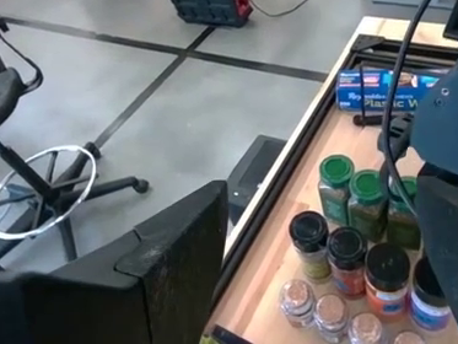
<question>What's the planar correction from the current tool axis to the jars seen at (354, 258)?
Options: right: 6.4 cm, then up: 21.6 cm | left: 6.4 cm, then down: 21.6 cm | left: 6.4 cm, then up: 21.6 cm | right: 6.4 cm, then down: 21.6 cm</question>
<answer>right: 6.4 cm, then down: 21.6 cm</answer>
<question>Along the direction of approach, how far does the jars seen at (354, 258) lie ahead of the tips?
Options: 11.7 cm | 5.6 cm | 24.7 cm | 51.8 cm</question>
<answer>24.7 cm</answer>
